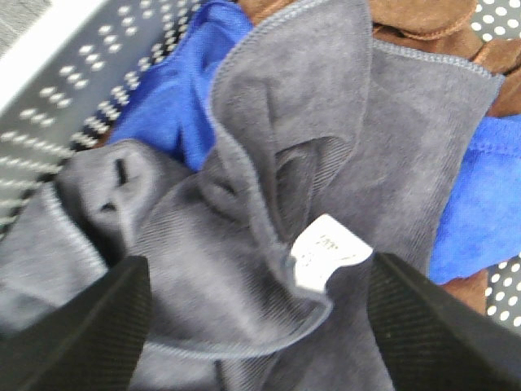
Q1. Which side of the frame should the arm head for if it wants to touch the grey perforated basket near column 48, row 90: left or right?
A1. left

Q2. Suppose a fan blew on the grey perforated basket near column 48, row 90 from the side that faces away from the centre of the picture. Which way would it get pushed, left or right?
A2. right

